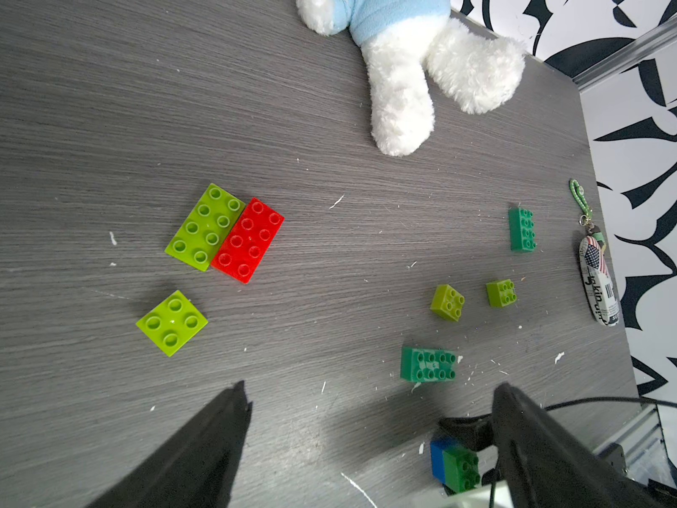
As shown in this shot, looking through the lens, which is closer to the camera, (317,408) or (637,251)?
(317,408)

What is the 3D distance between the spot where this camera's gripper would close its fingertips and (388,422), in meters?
0.24

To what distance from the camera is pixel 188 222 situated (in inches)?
9.36

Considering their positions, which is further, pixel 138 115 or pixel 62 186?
pixel 138 115

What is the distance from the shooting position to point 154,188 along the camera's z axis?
240 mm

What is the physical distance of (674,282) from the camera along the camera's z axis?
54.8 cm

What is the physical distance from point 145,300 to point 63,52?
0.18 meters

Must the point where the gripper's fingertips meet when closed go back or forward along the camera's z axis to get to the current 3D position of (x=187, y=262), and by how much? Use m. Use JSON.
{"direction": "forward", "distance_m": 0.138}

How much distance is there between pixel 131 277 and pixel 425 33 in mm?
358

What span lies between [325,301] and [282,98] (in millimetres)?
201

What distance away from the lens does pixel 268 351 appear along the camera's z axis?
25.9 centimetres

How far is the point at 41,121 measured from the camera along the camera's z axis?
218 mm

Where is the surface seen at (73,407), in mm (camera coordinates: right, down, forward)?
(-170, 93, 206)

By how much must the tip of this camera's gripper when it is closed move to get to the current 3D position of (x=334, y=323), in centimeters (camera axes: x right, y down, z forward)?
(-1.2, 1.7, 19.2)

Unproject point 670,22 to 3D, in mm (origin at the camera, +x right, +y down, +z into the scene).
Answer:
(695, -455, 508)

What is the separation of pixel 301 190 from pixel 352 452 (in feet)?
0.81

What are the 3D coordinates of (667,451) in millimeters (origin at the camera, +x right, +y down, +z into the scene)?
(743, 419, 581)

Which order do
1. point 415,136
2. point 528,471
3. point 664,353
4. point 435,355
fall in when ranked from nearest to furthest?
1. point 528,471
2. point 415,136
3. point 435,355
4. point 664,353

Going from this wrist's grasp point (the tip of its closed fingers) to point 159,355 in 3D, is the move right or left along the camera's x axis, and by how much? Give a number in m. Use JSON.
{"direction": "left", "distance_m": 0.141}

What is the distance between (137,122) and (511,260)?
0.48 metres

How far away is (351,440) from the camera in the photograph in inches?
11.00

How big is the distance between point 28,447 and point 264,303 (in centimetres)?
15.5

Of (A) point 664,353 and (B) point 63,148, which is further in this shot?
(A) point 664,353

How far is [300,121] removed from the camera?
0.992 feet

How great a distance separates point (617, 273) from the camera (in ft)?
2.07

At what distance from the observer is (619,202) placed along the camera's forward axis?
61.8 cm

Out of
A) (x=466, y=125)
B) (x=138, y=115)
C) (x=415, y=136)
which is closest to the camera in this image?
(x=138, y=115)
